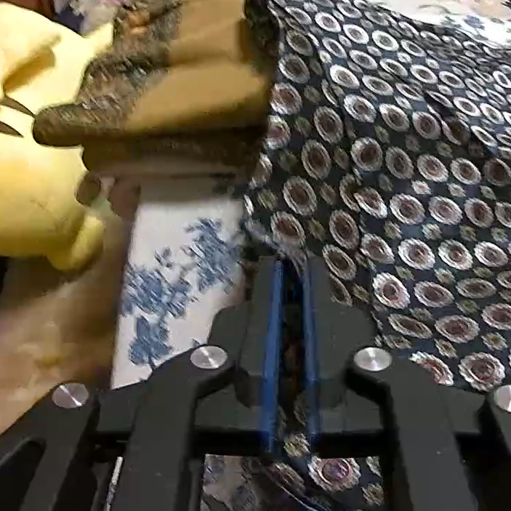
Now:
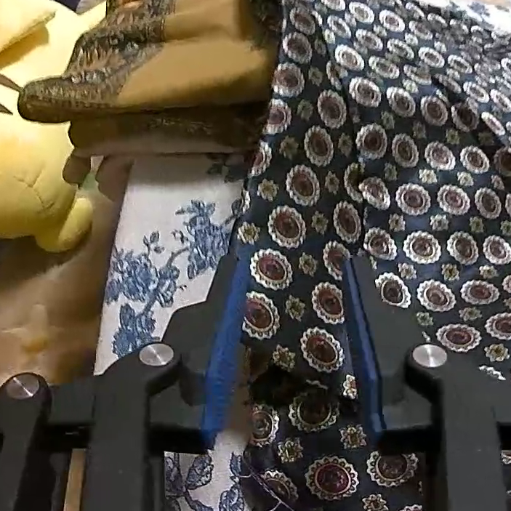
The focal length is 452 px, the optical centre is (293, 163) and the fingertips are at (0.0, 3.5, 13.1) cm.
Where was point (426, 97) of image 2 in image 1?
[418, 113]
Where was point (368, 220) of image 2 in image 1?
[365, 227]
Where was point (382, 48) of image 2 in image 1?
[376, 66]
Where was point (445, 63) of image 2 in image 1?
[437, 79]
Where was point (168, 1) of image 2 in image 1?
[171, 27]
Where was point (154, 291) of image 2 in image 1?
[167, 303]
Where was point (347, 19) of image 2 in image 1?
[342, 41]
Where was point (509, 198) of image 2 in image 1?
[500, 207]
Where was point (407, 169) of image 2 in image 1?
[401, 180]
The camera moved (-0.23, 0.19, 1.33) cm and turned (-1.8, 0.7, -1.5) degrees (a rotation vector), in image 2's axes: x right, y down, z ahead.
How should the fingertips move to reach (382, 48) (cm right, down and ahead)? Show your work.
In image 1: (376, 66)
Lens distortion: small
Without the rotation = (376, 66) rotated by (1.8, -0.7, 1.5) degrees = (374, 53)
Disparity in x = 374 - 382 = -8 px, too small to triangulate
Estimated depth ~ 22.4 cm
Right of the camera ~ 4.6 cm
Down from the camera ~ -5.9 cm
Offset = (right, down, depth) - fingertips = (4.6, -5.9, 22.4) - (0.0, 3.5, 13.1) = (4.6, -9.4, 9.3) cm
Between the fingers? no
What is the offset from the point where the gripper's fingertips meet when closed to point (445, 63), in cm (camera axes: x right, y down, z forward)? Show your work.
In image 1: (437, 79)
Lens distortion: too large to triangulate
Estimated depth ~ 23.6 cm
Right of the camera ~ 8.5 cm
Down from the camera ~ -5.6 cm
Offset = (right, down, depth) - fingertips = (8.5, -5.6, 23.6) - (0.0, 3.5, 13.1) = (8.5, -9.1, 10.5) cm
Between the fingers? no
